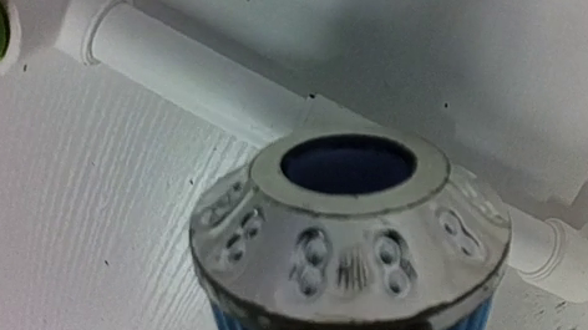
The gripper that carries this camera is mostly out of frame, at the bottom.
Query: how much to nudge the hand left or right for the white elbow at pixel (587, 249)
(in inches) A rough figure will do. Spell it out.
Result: Right by four inches.
